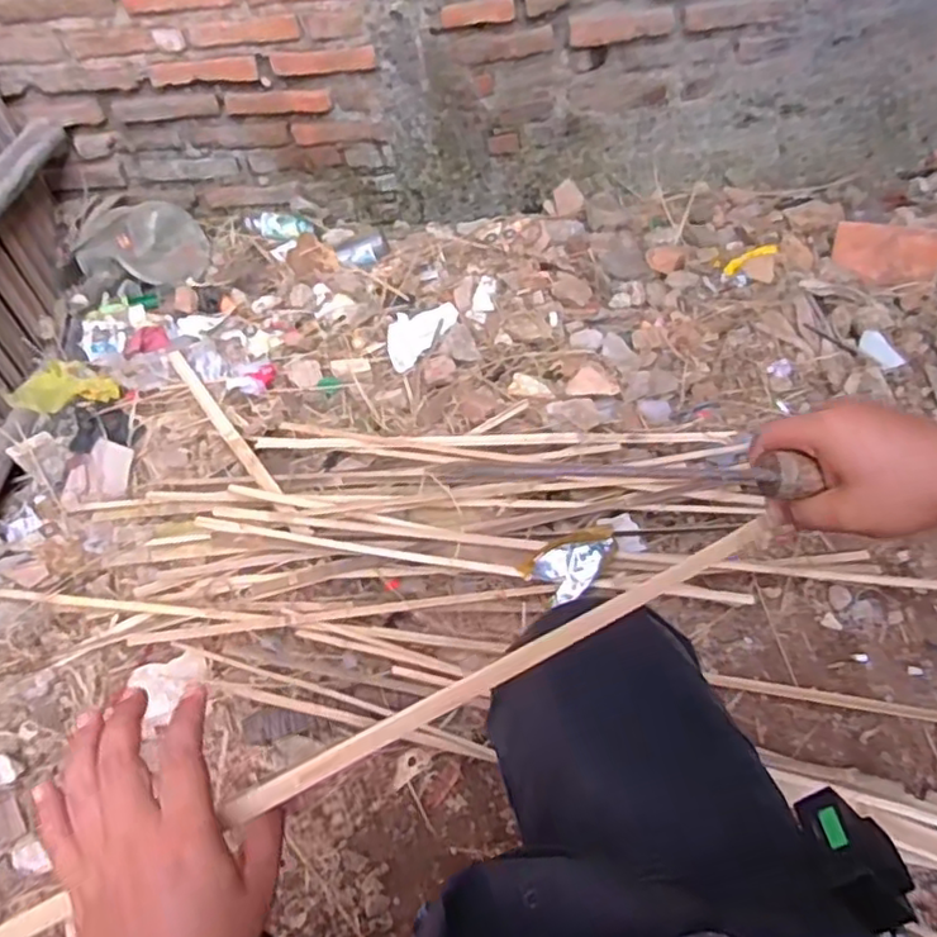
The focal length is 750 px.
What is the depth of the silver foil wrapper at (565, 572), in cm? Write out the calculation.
Edge pixels: (541, 583), (606, 528)
Physical size: about 12.1 cm
Size in the image = sqrt((606 - 541)^2 + (583 - 528)^2) = 85 px
Depth = focal length * physical size / size in the image = 750 * 12.1 / 85 = 106.8 cm
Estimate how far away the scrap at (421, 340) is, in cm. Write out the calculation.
Edge pixels: (453, 304), (392, 366)
Physical size: about 16.6 cm
Size in the image = sqrt((453 - 392)^2 + (366 - 304)^2) = 87 px
Depth = focal length * physical size / size in the image = 750 * 16.6 / 87 = 143.1 cm
